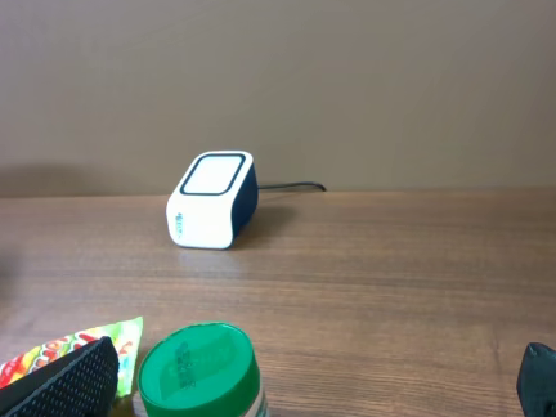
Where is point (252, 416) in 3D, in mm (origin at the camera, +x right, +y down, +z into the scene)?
(-13, 113, 228)

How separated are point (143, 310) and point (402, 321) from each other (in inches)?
10.17

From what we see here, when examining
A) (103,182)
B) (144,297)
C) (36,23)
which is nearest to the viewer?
(144,297)

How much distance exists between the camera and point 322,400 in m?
0.302

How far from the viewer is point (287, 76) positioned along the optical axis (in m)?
0.584

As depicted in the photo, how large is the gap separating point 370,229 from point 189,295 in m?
0.230

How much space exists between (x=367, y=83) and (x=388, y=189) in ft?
0.535

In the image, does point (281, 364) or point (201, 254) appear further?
point (201, 254)

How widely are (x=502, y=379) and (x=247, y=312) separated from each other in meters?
0.229

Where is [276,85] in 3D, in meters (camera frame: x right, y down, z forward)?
(-0.001, -0.174, 0.595)

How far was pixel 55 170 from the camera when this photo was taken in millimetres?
769

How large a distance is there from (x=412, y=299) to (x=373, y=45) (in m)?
0.333

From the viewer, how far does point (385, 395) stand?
29.6 cm

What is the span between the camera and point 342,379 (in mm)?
318

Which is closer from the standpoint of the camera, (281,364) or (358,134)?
(281,364)

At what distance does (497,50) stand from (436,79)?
79 millimetres

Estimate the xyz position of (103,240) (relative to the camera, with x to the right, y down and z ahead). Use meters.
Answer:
(-0.240, 0.044, 0.605)

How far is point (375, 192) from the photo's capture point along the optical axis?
24.42 inches

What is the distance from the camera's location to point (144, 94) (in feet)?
2.149

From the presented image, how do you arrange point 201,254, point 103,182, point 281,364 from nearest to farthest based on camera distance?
point 281,364 → point 201,254 → point 103,182

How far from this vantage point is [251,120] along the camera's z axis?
0.630m

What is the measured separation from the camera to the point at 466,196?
565mm

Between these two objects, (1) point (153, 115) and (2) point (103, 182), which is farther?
(2) point (103, 182)
